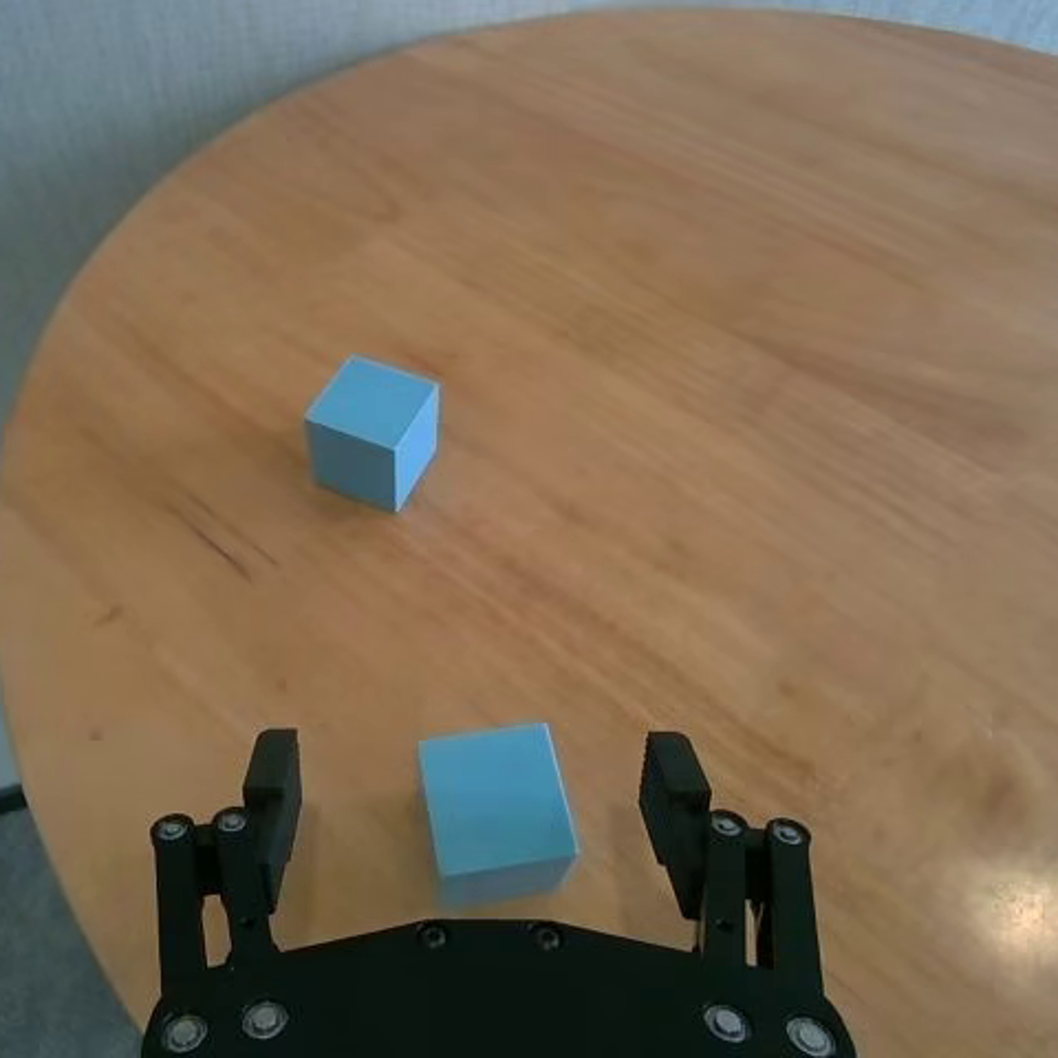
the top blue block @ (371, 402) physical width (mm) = 29
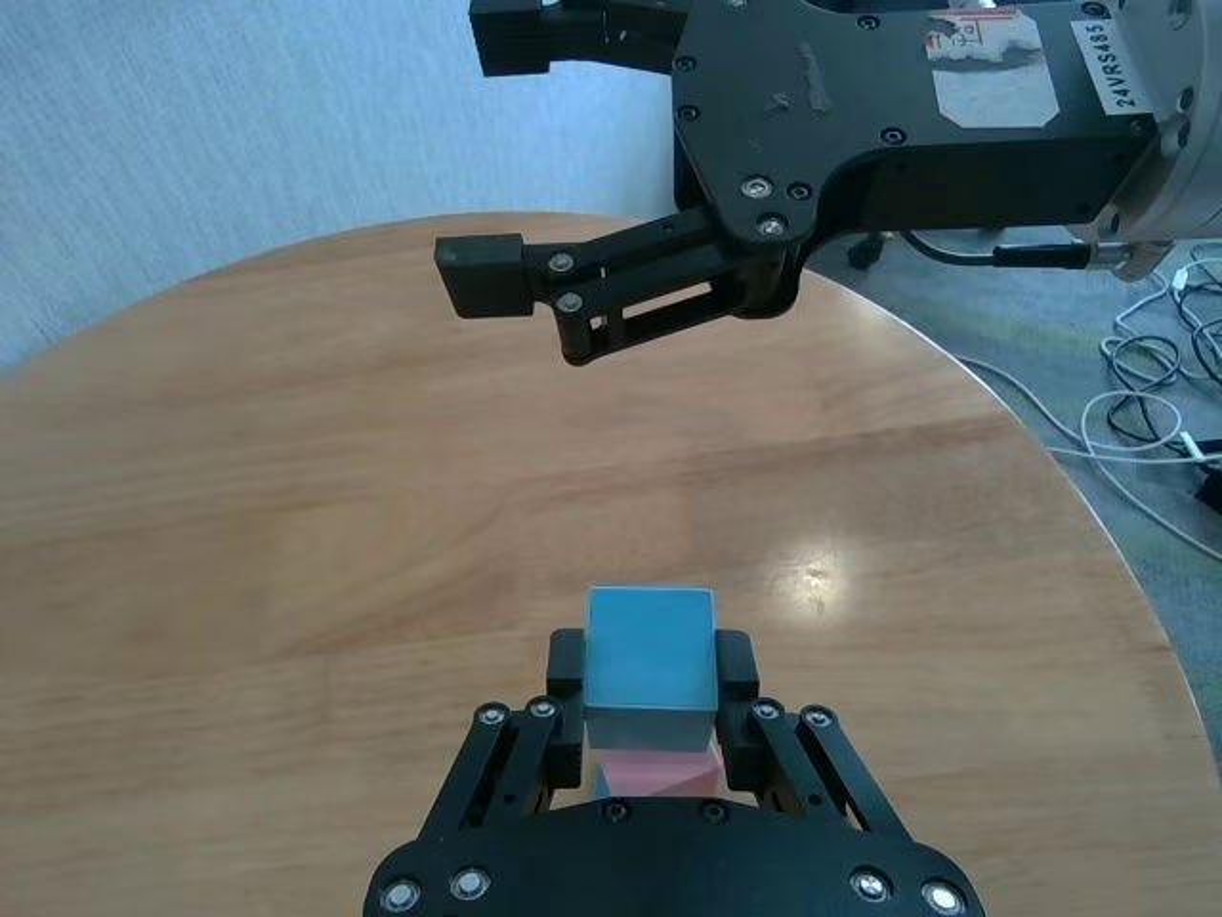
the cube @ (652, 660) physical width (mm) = 28
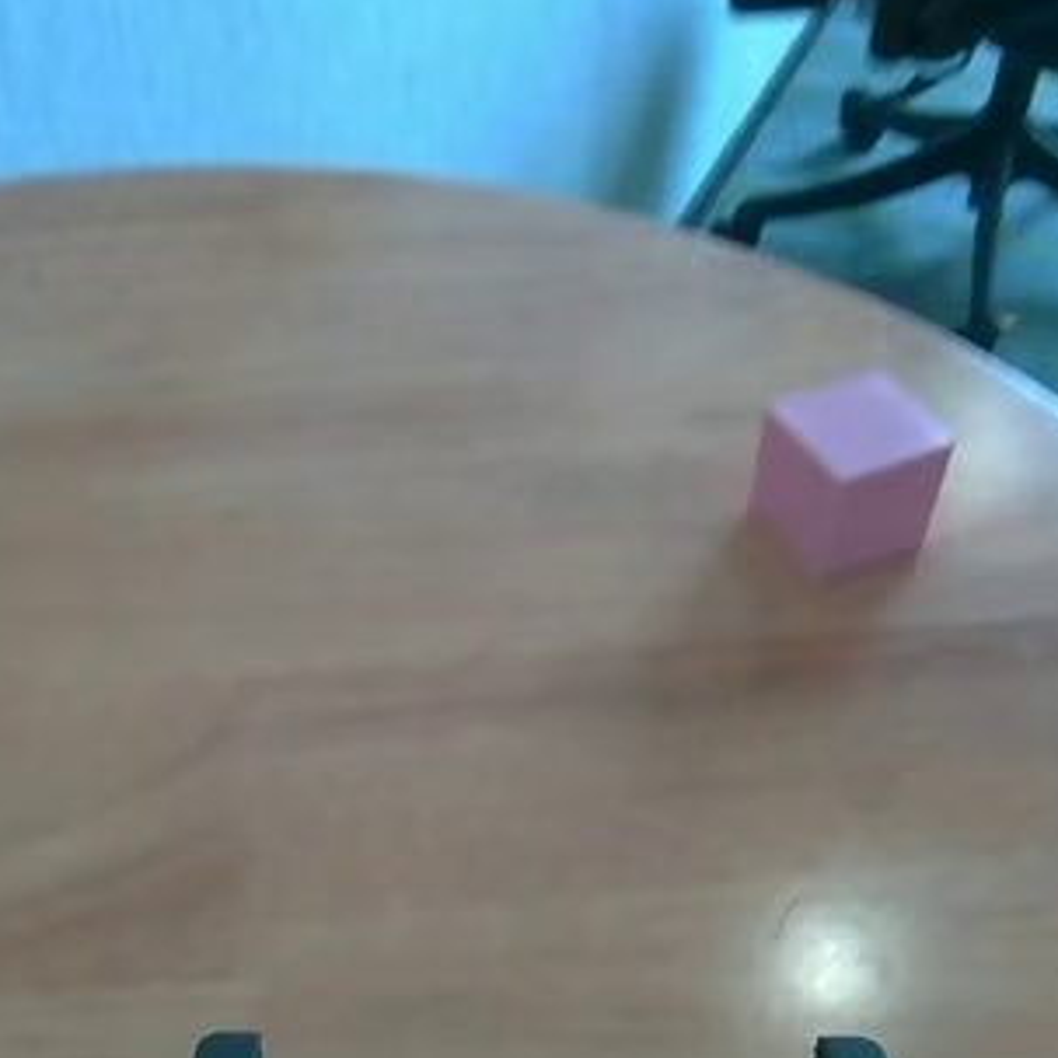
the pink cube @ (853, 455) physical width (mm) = 46
